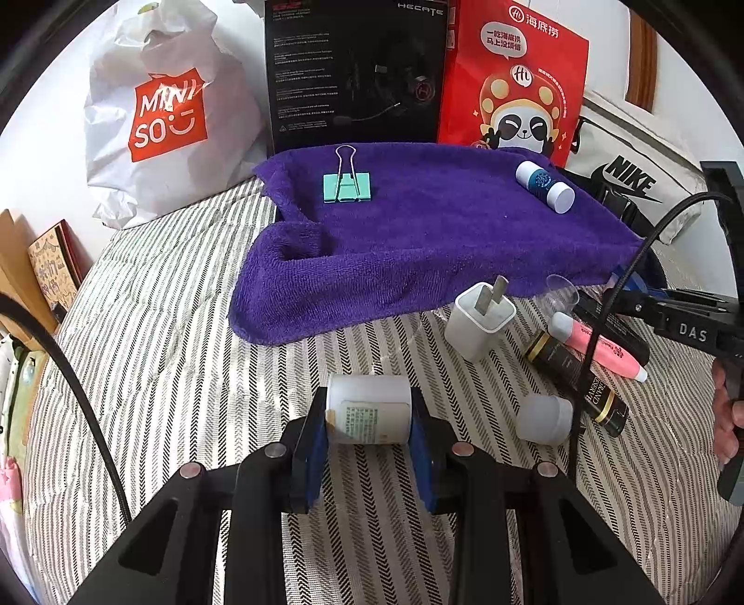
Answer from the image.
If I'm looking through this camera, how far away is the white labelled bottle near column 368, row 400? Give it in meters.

0.10 meters

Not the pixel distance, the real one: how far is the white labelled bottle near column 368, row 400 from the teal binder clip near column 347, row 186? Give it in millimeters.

198 millimeters

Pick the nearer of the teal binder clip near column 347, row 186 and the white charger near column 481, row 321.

the white charger

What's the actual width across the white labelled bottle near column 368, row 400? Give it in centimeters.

3 centimeters

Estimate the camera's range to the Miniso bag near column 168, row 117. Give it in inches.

6 inches

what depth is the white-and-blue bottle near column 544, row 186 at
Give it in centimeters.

25 centimeters

